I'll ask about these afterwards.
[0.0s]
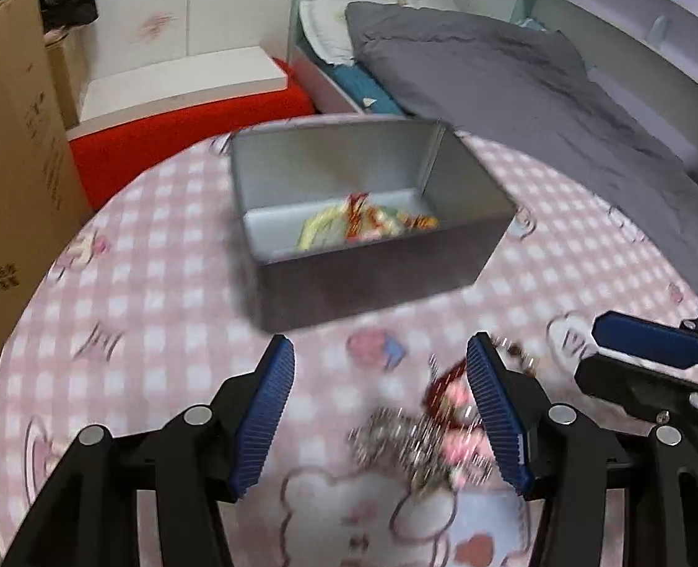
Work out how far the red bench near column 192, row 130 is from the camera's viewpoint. Approx. 952 mm
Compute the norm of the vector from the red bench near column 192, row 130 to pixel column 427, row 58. Approx. 702 mm
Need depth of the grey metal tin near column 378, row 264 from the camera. Approx. 178 mm
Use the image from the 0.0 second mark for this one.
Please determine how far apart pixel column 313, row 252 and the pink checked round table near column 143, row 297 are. Approx. 118 mm
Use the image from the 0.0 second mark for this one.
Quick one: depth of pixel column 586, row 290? Approx. 253 mm
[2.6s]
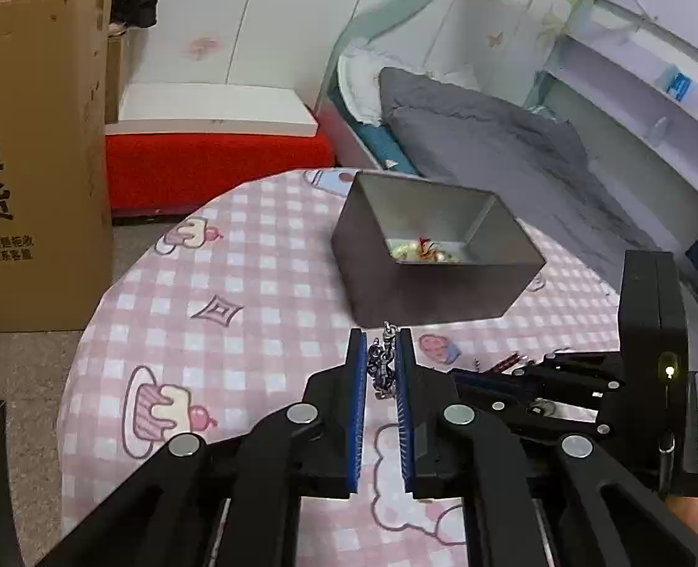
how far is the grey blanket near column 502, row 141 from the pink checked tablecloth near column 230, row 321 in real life Approx. 1269 mm
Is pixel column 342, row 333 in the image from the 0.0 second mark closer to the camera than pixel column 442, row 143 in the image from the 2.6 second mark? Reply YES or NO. YES
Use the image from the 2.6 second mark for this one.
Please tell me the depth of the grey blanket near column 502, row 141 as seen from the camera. Approx. 1215 mm
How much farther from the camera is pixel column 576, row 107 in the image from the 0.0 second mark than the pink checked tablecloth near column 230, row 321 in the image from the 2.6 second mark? 713 mm
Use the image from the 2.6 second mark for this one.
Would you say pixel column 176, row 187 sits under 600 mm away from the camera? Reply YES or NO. NO
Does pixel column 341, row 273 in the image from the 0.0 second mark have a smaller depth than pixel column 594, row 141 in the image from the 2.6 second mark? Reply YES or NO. YES
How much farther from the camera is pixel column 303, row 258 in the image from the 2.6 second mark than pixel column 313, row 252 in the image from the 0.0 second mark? 136 mm
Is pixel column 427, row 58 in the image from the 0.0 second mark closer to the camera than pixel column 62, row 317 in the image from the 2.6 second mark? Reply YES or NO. NO
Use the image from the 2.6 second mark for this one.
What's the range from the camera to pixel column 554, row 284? Approx. 377 mm
